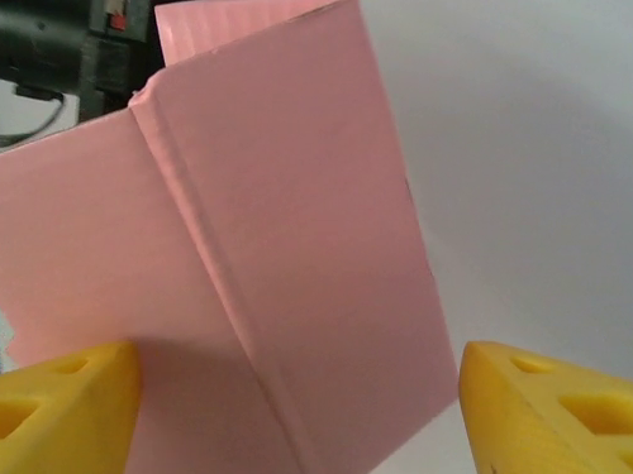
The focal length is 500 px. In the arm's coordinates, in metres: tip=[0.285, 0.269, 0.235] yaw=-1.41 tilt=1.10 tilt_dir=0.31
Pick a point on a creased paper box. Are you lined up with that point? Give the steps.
Creased paper box: pixel (272, 226)
Going straight down, the gripper lands at: (317, 373)
Offset right in the picture ≈ -0.001 m
Offset up in the picture ≈ 0.020 m
Picture right, in the arm's axes = (cos(yaw), sin(yaw)) = (cos(-1.41), sin(-1.41)) = (0.160, -0.987)
Picture up, in the arm's axes = (-sin(yaw), cos(yaw)) = (0.987, 0.160)
Move = offset right × picture right + offset up × picture up = -0.001 × (0.160, -0.987) + 0.020 × (0.987, 0.160) = (0.020, 0.004) m
New position = tip + move = (0.285, 0.269) + (0.020, 0.004) = (0.305, 0.273) m
Distance to move = √(0.020² + 0.004²) = 0.02040 m
Lined up (within 0.02 m)? 0.02040 ≥ 0.02, so no
